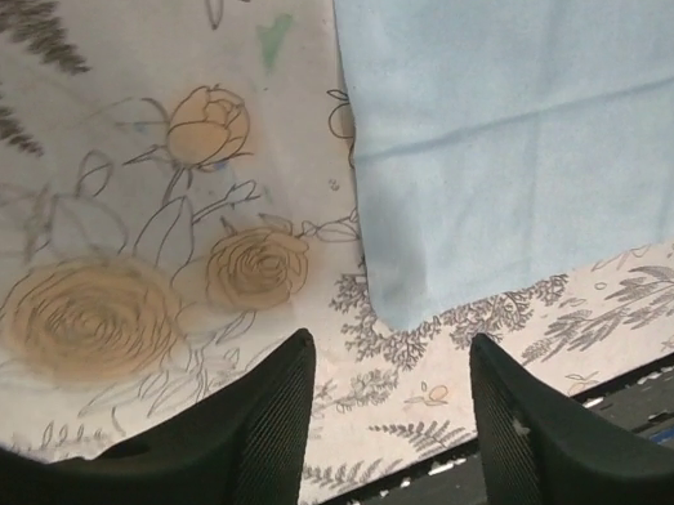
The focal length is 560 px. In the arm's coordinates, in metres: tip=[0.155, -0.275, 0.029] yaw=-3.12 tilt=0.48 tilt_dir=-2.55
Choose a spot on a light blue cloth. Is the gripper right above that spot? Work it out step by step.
Light blue cloth: pixel (553, 74)
Where the gripper would land: (367, 299)
Error right in the picture ≈ 0.053 m
Error up in the picture ≈ 0.060 m
Picture right, in the arm's axes = (cos(yaw), sin(yaw)) = (cos(-3.12), sin(-3.12)) = (-1.000, -0.022)
Picture up, in the arm's axes = (-sin(yaw), cos(yaw)) = (0.022, -1.000)
Move = error right × picture right + error up × picture up = 0.053 × (-1.000, -0.022) + 0.060 × (0.022, -1.000) = (-0.052, -0.061) m
New position = tip + move = (0.155, -0.275) + (-0.052, -0.061) = (0.103, -0.336) m
Distance to move = √((-0.052)² + (-0.061)²) = 0.080 m
Lined up (within 0.02 m)? 0.080 ≥ 0.02, so no
